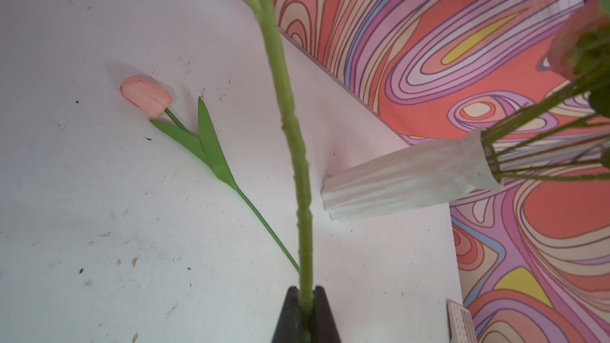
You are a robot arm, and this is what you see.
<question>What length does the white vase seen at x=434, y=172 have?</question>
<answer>Somewhere around 233 mm.</answer>
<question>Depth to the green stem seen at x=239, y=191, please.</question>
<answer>Around 321 mm.</answer>
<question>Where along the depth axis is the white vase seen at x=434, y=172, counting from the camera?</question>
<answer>288 mm, roughly.</answer>
